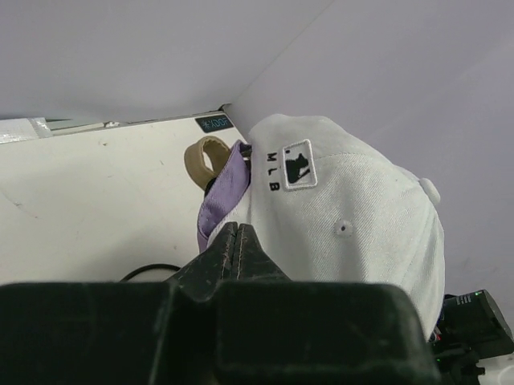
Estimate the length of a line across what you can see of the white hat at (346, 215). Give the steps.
True span ≈ 12.4 cm
Opposite edges: (224, 168), (442, 253)
Span in pixels = √((442 - 224)² + (253 - 168)²) = 234 px
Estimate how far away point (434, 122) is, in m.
0.547
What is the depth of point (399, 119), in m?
0.571
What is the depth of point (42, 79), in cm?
31.6
